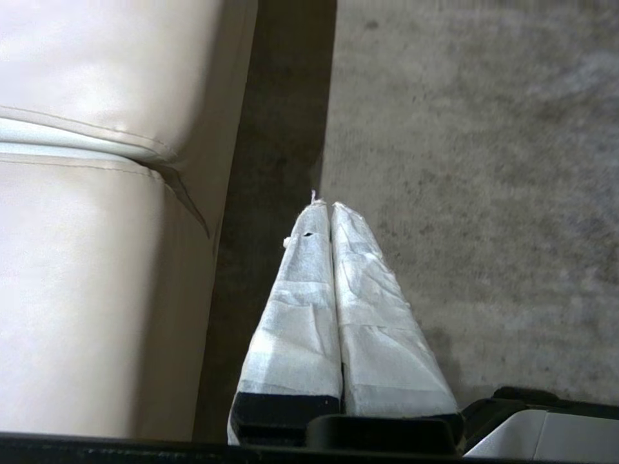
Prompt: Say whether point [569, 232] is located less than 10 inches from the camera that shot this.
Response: no

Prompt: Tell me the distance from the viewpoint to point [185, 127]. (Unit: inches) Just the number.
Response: 11.0

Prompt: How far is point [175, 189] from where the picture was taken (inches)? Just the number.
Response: 12.2

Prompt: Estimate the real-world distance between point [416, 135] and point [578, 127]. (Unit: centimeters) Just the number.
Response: 29.5

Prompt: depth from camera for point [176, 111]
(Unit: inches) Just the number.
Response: 10.8

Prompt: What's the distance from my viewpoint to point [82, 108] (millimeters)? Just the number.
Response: 259

